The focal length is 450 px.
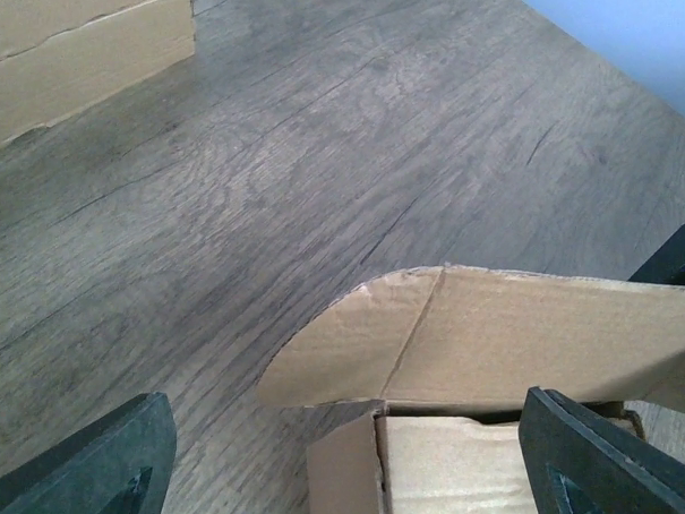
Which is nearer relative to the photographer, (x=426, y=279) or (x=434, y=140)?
(x=426, y=279)

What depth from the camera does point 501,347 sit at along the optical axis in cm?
12.6

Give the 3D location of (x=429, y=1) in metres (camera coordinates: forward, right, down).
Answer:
(0.459, 0.091, -0.266)

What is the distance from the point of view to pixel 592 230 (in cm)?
36.2

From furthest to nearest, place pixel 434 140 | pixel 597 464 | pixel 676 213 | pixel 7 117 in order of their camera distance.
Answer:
pixel 676 213, pixel 434 140, pixel 7 117, pixel 597 464

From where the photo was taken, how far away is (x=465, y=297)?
0.110 meters

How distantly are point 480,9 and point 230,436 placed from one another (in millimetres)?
488

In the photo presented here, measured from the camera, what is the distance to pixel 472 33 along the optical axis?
452 mm

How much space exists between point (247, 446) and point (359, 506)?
90mm

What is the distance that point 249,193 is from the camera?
290 millimetres

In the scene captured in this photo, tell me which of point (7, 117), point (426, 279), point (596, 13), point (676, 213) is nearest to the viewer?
point (426, 279)

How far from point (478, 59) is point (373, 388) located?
1.322 feet

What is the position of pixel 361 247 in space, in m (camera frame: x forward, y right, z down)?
(0.294, 0.013, -0.006)

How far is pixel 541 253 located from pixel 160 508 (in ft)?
1.028

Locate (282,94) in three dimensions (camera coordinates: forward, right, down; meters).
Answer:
(0.340, -0.046, -0.125)

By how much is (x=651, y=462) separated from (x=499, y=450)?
0.090 m

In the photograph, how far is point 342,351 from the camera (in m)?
0.113

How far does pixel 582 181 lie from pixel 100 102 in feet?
1.268

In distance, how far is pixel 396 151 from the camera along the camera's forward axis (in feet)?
1.129

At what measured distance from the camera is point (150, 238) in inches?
10.15

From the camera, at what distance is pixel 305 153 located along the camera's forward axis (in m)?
0.319

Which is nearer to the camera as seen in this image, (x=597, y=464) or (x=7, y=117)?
(x=597, y=464)

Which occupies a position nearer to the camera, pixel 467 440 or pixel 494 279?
pixel 494 279
